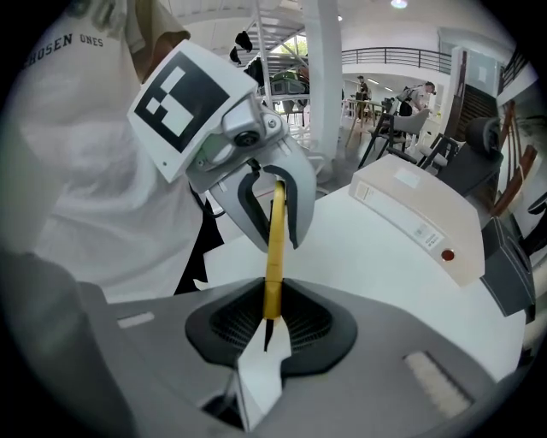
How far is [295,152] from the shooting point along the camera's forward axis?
0.115 metres

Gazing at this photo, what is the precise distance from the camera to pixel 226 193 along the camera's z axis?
0.412ft

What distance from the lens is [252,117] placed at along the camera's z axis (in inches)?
3.22

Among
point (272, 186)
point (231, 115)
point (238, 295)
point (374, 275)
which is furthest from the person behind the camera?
point (272, 186)

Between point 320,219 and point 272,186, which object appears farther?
point 272,186

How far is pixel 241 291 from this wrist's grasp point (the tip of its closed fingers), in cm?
4.6

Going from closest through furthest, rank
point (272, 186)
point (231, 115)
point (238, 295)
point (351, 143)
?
1. point (238, 295)
2. point (231, 115)
3. point (272, 186)
4. point (351, 143)

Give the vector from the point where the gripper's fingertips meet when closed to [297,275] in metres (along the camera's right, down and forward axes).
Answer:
(0.036, 0.035, 0.067)

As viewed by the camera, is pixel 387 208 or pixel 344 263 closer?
pixel 344 263

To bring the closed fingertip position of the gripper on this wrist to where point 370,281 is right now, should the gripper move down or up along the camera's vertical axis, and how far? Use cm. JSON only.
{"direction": "down", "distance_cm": 4.3}

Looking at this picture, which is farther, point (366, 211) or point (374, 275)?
point (366, 211)

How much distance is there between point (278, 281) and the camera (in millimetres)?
88

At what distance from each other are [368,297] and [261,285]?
161 mm

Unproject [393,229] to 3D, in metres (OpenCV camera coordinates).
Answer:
(0.223, 0.028, 0.196)

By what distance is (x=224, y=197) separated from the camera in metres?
0.127

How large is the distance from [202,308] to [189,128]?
119 millimetres

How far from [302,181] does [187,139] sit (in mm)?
109

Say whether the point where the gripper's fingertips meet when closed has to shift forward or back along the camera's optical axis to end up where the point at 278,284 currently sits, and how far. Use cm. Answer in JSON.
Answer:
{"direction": "back", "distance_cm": 2.0}

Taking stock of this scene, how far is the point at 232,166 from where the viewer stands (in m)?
0.117

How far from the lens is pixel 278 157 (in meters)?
0.116

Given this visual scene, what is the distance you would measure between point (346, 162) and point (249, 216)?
5.959 ft

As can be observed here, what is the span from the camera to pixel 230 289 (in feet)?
0.209

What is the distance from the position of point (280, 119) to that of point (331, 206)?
0.203m

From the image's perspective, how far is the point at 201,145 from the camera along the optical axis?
0.094 meters

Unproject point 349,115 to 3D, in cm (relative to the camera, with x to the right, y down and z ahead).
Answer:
(195.6, -268.5, 267.7)

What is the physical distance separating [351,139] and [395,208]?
2.577 metres

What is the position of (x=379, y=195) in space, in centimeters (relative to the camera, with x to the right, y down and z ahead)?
(19.5, -3.8, 20.5)
